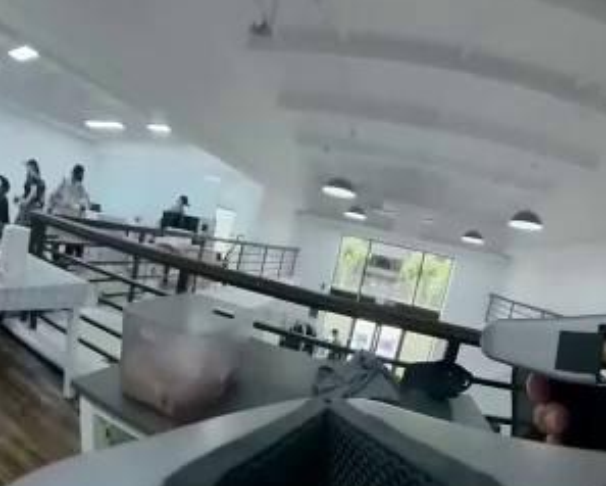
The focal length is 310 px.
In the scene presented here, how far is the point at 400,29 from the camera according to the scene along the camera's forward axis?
9.637ft

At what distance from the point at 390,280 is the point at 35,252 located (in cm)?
694.7

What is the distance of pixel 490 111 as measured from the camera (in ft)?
12.60

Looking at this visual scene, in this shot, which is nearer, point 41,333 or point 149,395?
point 149,395

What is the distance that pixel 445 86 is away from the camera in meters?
3.69

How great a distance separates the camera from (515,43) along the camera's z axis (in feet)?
8.19

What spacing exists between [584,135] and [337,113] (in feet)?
12.61

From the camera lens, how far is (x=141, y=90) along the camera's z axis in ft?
8.63

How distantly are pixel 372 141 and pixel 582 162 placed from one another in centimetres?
370.5

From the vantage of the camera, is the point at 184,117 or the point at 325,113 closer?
the point at 184,117

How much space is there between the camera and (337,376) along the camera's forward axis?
976 millimetres

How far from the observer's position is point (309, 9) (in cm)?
295.2

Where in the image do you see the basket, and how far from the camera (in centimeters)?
(176,354), 64.8 centimeters

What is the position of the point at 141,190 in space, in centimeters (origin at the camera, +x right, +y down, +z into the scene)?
(-320.9, -104.0, 576.1)

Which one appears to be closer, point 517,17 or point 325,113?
point 517,17

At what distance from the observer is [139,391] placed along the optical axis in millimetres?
674

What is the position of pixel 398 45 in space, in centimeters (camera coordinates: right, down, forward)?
(111.4, -236.2, 321.6)

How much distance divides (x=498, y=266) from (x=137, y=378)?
341.27 inches
